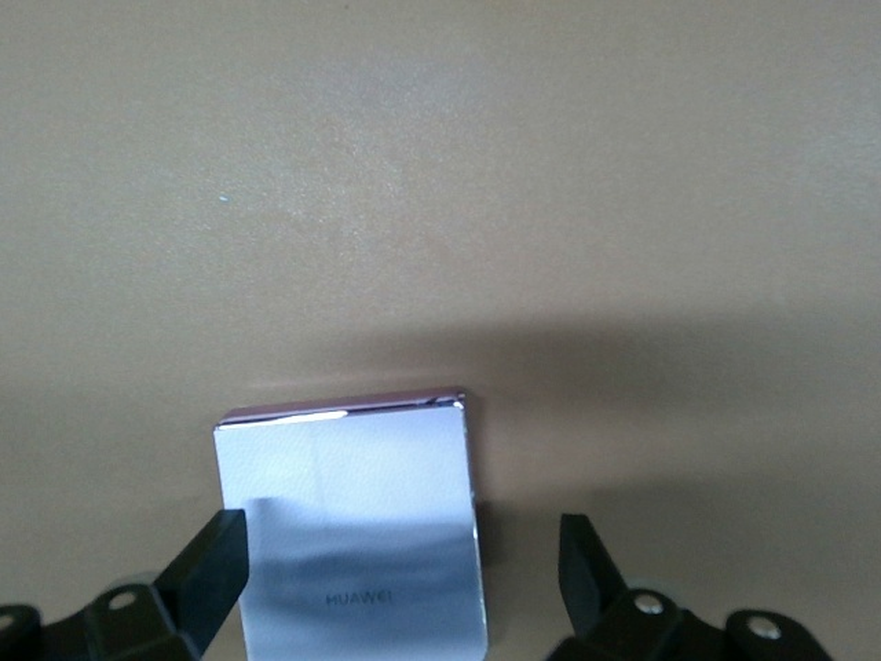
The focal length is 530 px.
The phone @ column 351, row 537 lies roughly 2 centimeters from the fingertips.
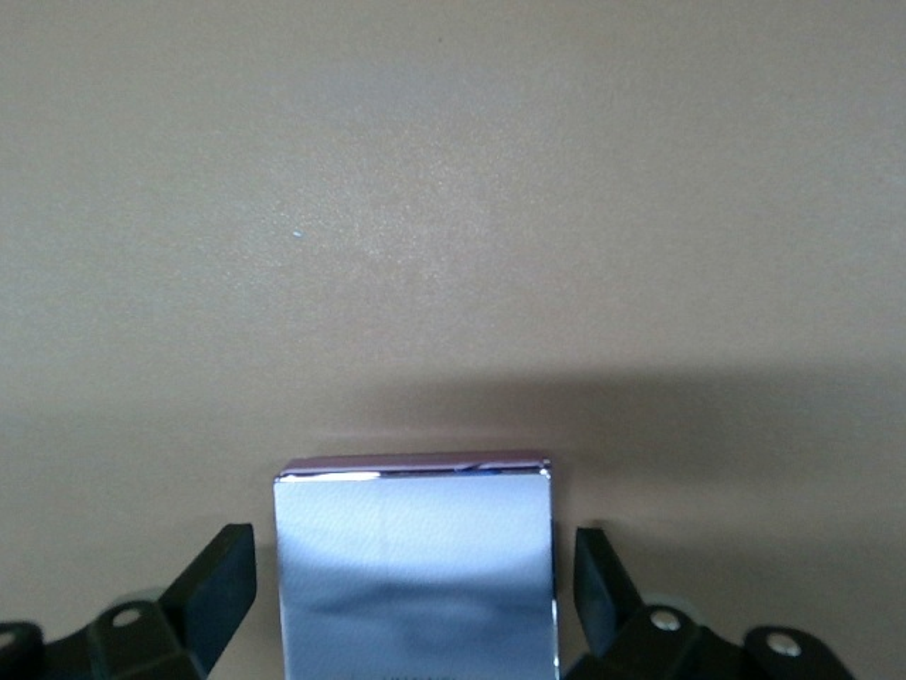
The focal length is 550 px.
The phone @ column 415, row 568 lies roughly 2 centimeters from the fingertips.
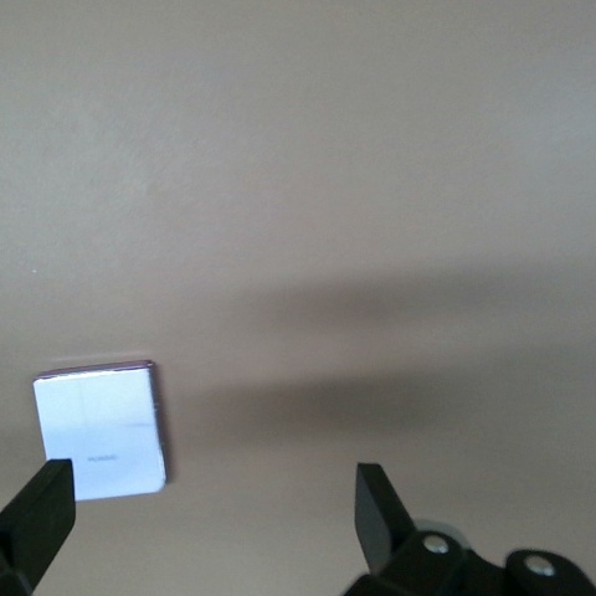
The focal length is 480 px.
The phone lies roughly 17 centimeters from the fingertips.
